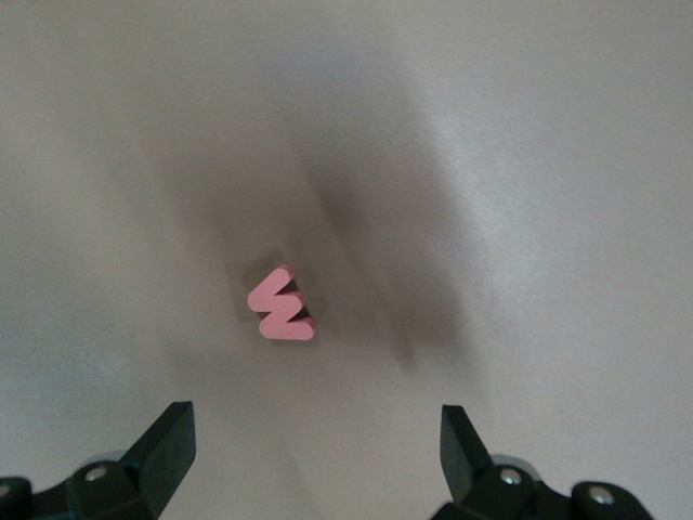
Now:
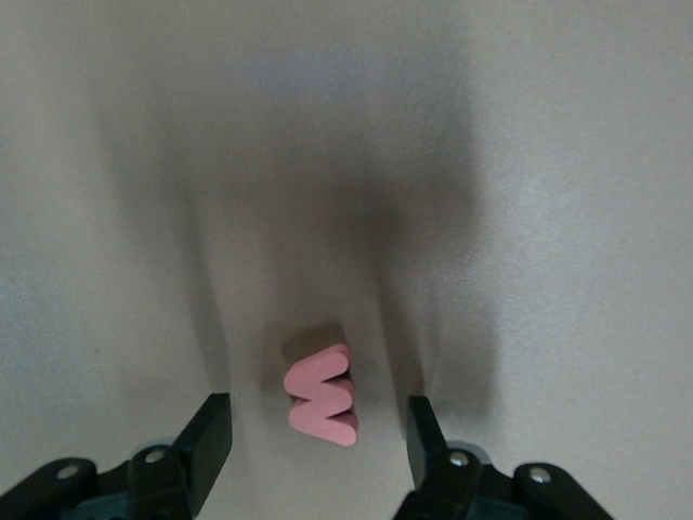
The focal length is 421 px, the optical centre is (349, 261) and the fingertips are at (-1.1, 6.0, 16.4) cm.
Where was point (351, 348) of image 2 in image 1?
[292, 265]
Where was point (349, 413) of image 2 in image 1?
[304, 315]
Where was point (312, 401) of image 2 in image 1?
[272, 312]
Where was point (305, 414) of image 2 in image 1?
[270, 323]
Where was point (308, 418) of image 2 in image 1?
[273, 326]
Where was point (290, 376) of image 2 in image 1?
[251, 297]
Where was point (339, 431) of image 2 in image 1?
[299, 331]
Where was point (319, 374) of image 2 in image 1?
[272, 289]
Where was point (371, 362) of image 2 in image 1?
[310, 272]
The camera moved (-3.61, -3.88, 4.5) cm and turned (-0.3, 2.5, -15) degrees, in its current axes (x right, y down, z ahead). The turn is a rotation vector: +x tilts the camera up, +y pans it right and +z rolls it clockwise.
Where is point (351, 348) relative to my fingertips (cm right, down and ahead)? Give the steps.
Same point in image 1: (292, 265)
Lens distortion: small
With the camera's turn undone = (292, 265) rotated by (0.3, -2.5, 15) degrees = (275, 245)
Parallax in y = 245 − 348 = -103 px
Pixels from centre = 245 − 261 = -16 px
Depth = (focal length × move down − pixels from centre × move ahead) ÷ parallax = (421 × (-3.88) − (-16) × 4.5) ÷ (-103) = (-1633.48 − (-72)) ÷ (-103) = -1561.48 ÷ (-103) = 15.2 cm
Right of the camera = (x − centre x) × depth ÷ focal length = (351 − 349) × 15.2 ÷ 421 = 0.1 cm
Down from the camera = (y − centre y) × depth ÷ focal length = (348 − 261) × 15.2 ÷ 421 = 3.1 cm
Offset = (right, down, depth) − fingertips = (0.1, 3.1, 15.2) − (-1.1, 6.0, 16.4) = (1.2, -2.9, -1.2) cm
Between the fingers? no
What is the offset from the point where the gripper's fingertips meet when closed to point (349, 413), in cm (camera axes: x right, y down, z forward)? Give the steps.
Same point in image 1: (304, 315)
Lens distortion: small
With the camera's turn undone = (304, 315) rotated by (0.3, -2.5, 15) degrees = (273, 297)
Parallax in y = 297 − 413 = -116 px
Pixels from centre = 297 − 261 = 36 px
Depth = (focal length × move down − pixels from centre × move ahead) ÷ parallax = (421 × (-3.88) − 36 × 4.5) ÷ (-116) = (-1633.48 − 162) ÷ (-116) = -1795.48 ÷ (-116) = 15.5 cm
Right of the camera = (x − centre x) × depth ÷ focal length = (349 − 349) × 15.5 ÷ 421 = 0.0 cm
Down from the camera = (y − centre y) × depth ÷ focal length = (413 − 261) × 15.5 ÷ 421 = 5.6 cm
Offset = (right, down, depth) − fingertips = (0.0, 5.6, 15.5) − (-1.1, 6.0, 16.4) = (1.1, -0.4, -0.9) cm
Between the fingers? yes
